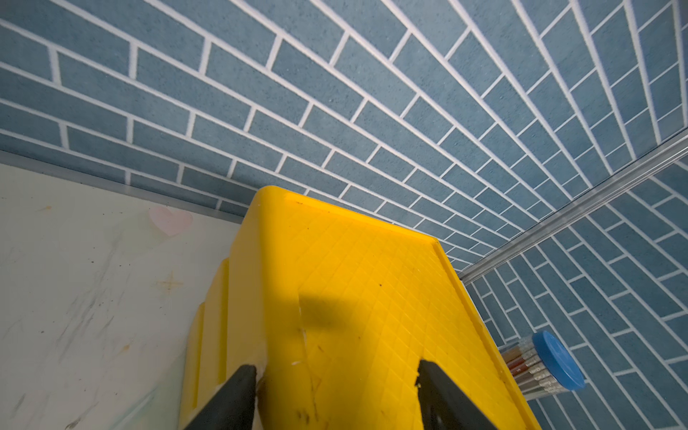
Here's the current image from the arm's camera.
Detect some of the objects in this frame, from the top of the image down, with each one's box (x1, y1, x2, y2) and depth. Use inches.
- yellow plastic bin: [180, 186, 540, 430], 4.8 in
- clear container with blue lid: [501, 331, 585, 400], 12.2 in

